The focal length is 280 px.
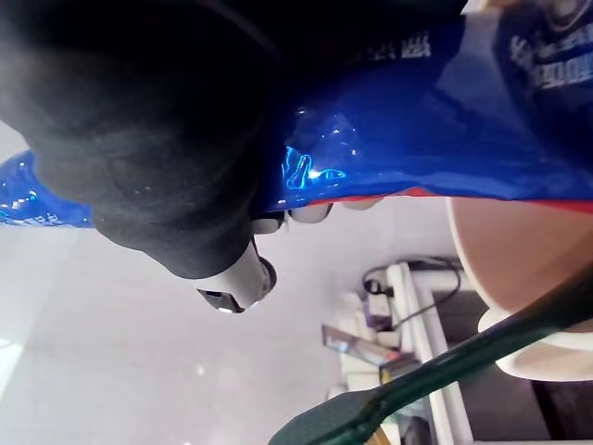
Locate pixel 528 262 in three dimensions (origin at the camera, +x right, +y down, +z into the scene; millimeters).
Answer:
(95, 12, 109)

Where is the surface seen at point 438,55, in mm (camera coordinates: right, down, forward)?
(32, -38, 59)

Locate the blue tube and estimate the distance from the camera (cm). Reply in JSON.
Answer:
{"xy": [417, 130], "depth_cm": 6.2}

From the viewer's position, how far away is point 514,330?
7.6cm

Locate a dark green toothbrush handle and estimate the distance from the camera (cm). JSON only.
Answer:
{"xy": [408, 390], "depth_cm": 8.4}

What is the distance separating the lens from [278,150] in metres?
0.07

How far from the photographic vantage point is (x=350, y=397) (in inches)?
3.70

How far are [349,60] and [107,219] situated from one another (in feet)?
0.21

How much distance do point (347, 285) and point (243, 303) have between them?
913mm

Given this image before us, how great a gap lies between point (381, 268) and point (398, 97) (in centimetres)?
84.2

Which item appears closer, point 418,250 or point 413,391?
point 413,391

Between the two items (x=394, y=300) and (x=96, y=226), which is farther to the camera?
(x=394, y=300)

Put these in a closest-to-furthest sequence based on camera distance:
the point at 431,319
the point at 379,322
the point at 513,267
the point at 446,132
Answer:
the point at 446,132, the point at 513,267, the point at 431,319, the point at 379,322

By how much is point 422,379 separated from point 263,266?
0.202 feet

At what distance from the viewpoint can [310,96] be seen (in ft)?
0.22

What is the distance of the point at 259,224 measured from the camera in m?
0.09

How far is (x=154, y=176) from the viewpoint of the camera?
0.163 feet

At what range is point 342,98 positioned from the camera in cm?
6.5

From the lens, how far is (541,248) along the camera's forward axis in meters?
0.11
